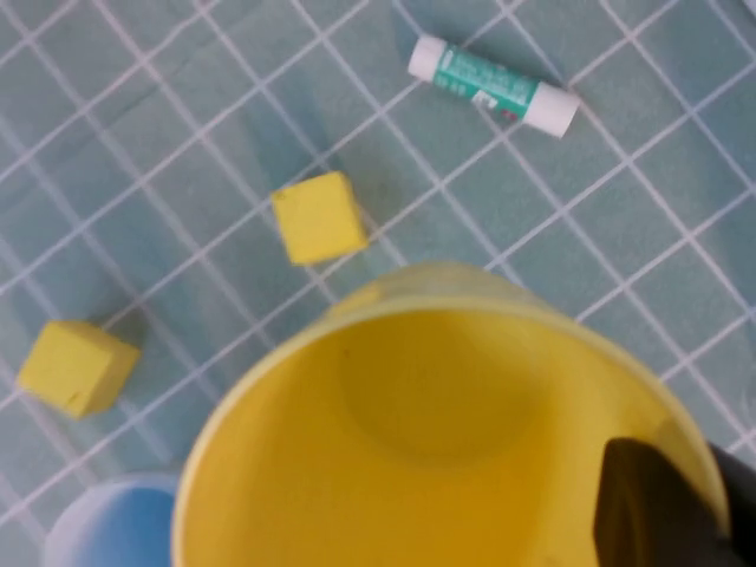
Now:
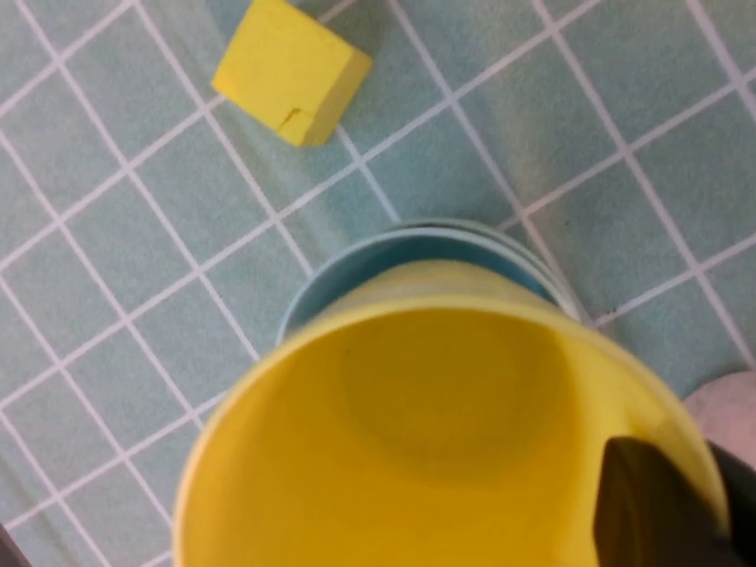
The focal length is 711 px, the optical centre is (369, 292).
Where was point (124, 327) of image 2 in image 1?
out of view
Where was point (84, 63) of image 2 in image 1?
out of view
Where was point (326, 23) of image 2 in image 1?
[108, 325]
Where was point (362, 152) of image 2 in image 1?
[137, 413]
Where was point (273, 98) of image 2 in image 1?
[59, 387]
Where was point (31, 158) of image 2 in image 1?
out of view
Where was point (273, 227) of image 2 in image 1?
[72, 473]
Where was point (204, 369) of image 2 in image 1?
out of view
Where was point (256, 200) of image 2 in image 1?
[58, 453]
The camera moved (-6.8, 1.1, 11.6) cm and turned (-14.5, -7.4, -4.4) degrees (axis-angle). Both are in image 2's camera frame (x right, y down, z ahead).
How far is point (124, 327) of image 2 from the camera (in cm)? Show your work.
In image 1: out of view, so can't triangulate
Estimated depth ≈ 30.1 cm
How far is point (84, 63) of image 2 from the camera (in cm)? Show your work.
In image 1: out of view, so can't triangulate
Estimated depth ≈ 27.9 cm
